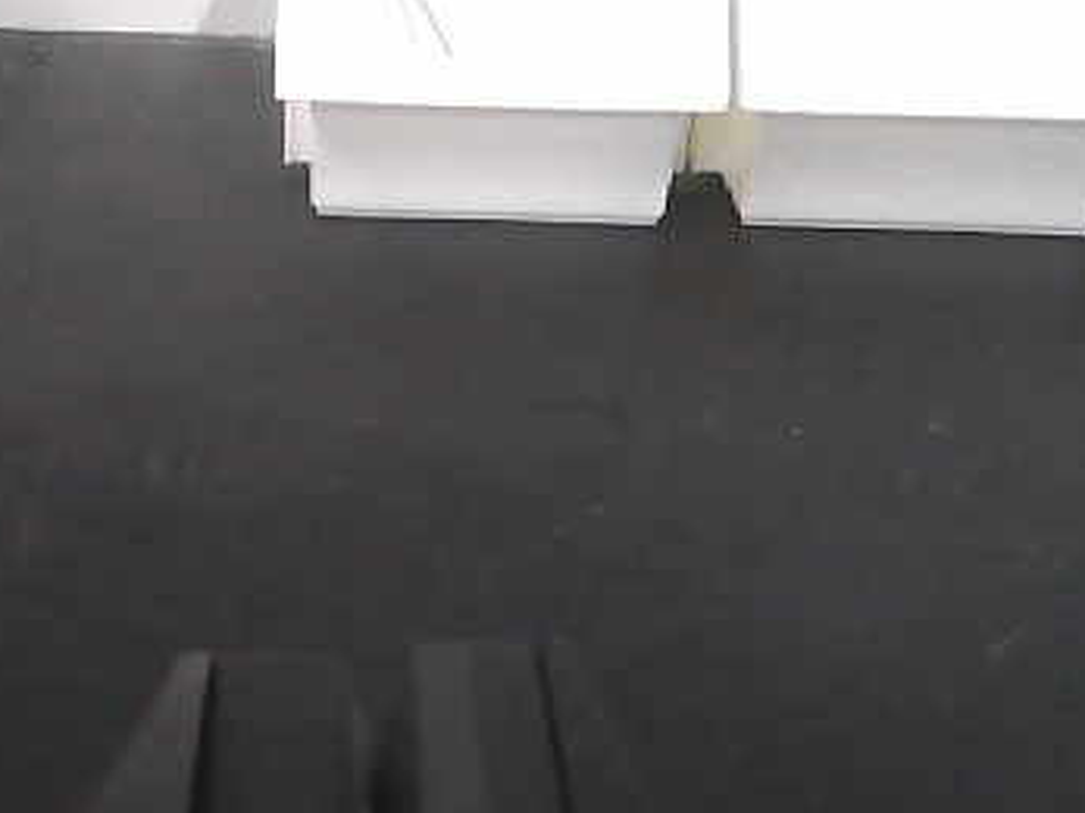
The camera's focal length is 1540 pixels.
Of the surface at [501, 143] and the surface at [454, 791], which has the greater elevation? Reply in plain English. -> Of the surface at [501, 143] and the surface at [454, 791], the surface at [454, 791] is higher.
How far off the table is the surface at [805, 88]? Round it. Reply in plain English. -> Measured up from the table, the surface at [805, 88] is at 6 cm.
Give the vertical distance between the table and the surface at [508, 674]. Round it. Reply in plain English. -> The surface at [508, 674] is 17 cm above the table.
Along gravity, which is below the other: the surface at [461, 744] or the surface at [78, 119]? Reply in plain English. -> The one that's lower is the surface at [78, 119].
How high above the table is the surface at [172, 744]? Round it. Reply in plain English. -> Measured up from the table, the surface at [172, 744] is at 17 cm.
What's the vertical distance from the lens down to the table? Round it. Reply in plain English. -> The camera is 24 cm above the table.
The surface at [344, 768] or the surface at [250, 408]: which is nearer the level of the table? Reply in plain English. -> Of the surface at [344, 768] and the surface at [250, 408], the surface at [250, 408] is lower.
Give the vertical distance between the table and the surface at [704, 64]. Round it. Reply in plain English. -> Measured up from the table, the surface at [704, 64] is at 7 cm.
